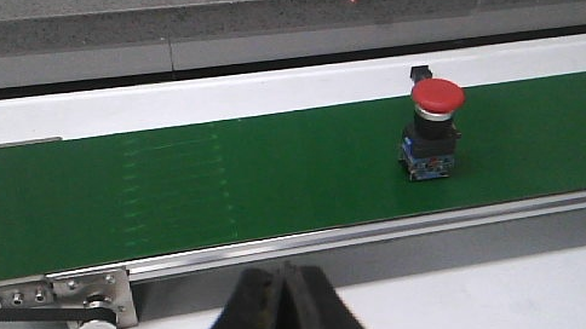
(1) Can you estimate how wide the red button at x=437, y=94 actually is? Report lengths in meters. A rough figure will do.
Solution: 0.04 meters
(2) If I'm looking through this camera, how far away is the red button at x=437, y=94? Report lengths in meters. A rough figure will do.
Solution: 0.43 meters
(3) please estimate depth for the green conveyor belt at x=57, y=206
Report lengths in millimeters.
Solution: 454 millimeters
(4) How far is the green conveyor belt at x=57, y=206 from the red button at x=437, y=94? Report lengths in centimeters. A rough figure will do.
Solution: 30 centimeters
